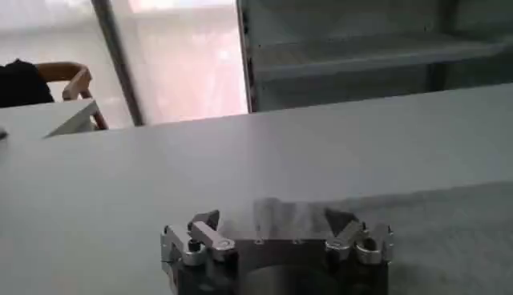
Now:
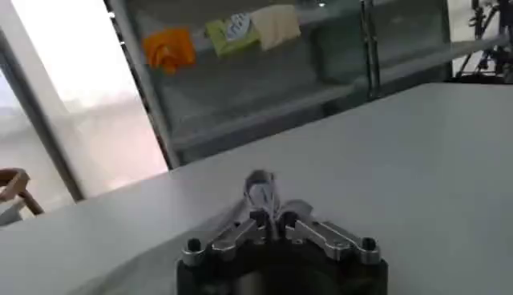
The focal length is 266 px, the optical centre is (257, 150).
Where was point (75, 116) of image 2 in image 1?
[143, 19]
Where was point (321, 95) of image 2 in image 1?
[455, 50]
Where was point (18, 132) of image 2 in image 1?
[82, 23]
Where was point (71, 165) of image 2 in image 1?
[131, 73]
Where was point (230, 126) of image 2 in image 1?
[331, 65]
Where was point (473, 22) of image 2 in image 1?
out of view
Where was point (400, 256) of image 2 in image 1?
out of view
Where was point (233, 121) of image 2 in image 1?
[335, 60]
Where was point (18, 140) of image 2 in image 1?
[82, 33]
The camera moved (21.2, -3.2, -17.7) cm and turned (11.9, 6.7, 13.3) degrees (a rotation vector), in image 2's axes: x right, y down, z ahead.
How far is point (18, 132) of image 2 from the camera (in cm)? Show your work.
Match in image 1: (82, 23)
Lens distortion: small
Corrected for the turn = (82, 23) rotated by (-11.9, -6.7, -13.3) degrees = (27, 124)
Disparity in x = 27 − 18 = 9 px, too small to triangulate
Depth by eye ≈ 150.6 cm
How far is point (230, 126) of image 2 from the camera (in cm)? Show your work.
Match in image 1: (331, 65)
Lens distortion: small
Corrected for the turn = (331, 65) rotated by (-11.9, -6.7, -13.3) degrees = (282, 114)
Disparity in x = 282 − 230 = 52 px
Pixels from centre = 282 − 257 = 25 px
Depth = (focal length × move right − pixels from centre × move ahead) / disparity = (266 × 21.2 − 25 × (-17.7)) / 52 = (5639.2 − (-442.5)) / 52 = 6081.7 / 52 = 117.0 cm
